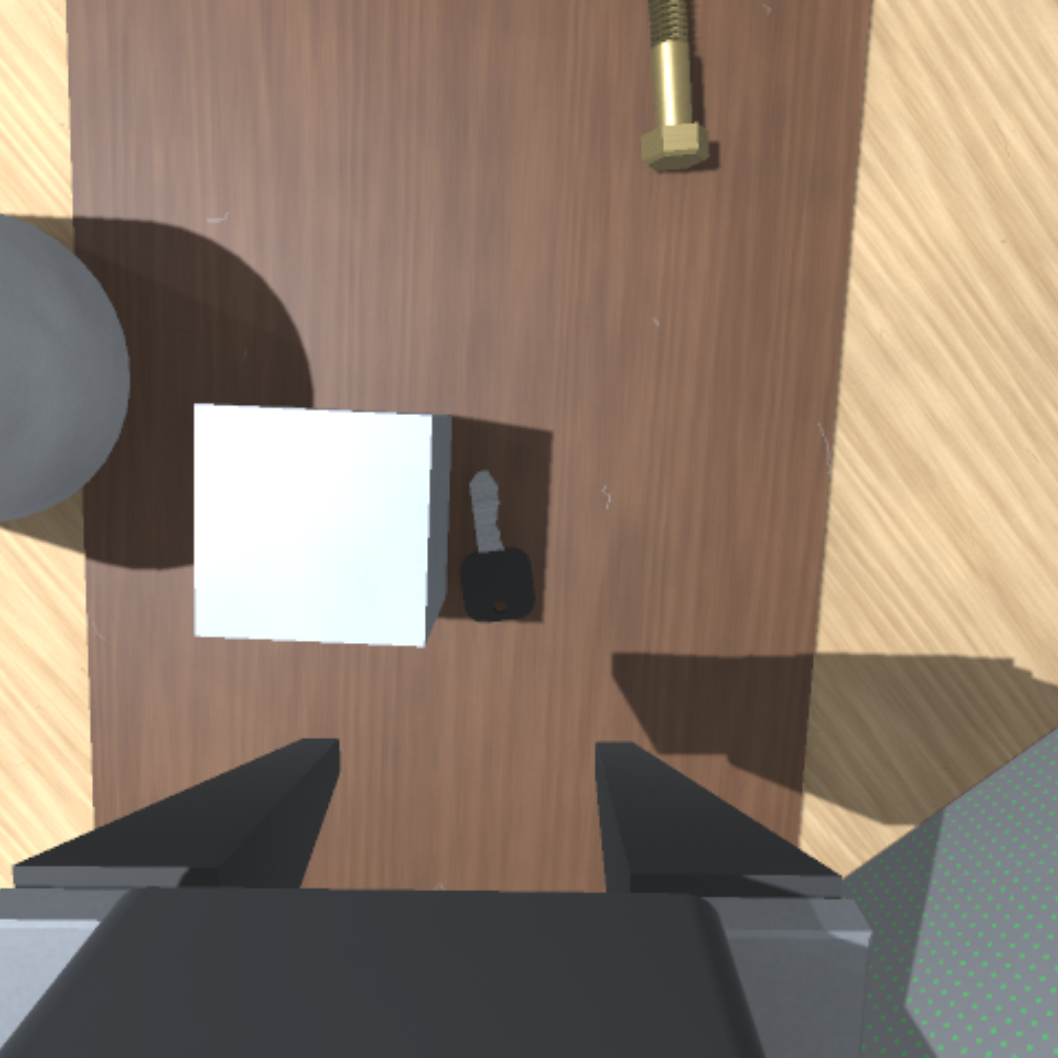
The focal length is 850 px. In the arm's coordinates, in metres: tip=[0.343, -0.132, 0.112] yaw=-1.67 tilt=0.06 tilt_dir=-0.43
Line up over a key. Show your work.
Key: pixel (494, 563)
Going straight down, the gripper lands at: (491, 606)
Offset right in the picture ~ 0.001 m
Offset up in the picture ~ 0.013 m
Picture right, in the arm's axes = (cos(yaw), sin(yaw)) = (cos(-1.67), sin(-1.67)) = (-0.099, -0.995)
Picture up, in the arm's axes = (-sin(yaw), cos(yaw)) = (0.995, -0.099)
Move = offset right * picture right + offset up * picture up = 0.001 * (-0.099, -0.995) + 0.013 * (0.995, -0.099) = (0.013, -0.002) m
New position = tip + move = (0.343, -0.132) + (0.013, -0.002) = (0.356, -0.134) m
Length of the move = sqrt(0.013**2 + (-0.002)**2) = 0.013 m
Lined up already (within 0.02 m)? 0.013 < 0.02, so yes
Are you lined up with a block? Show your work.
Block: pixel (320, 523)
Going straight down, the gripper lands at: (491, 606)
Offset right in the picture ~ -0.037 m
Offset up in the picture ~ 0.031 m
Picture right, in the arm's axes = (cos(yaw), sin(yaw)) = (cos(-1.67), sin(-1.67)) = (-0.099, -0.995)
Picture up, in the arm's axes = (-sin(yaw), cos(yaw)) = (0.995, -0.099)
Move = offset right * picture right + offset up * picture up = -0.037 * (-0.099, -0.995) + 0.031 * (0.995, -0.099) = (0.035, 0.034) m
New position = tip + move = (0.343, -0.132) + (0.035, 0.034) = (0.378, -0.098) m
Length of the move = sqrt(0.035**2 + 0.034**2) = 0.049 m
Lined up (within 0.02 m)? 0.049 >= 0.02, so no
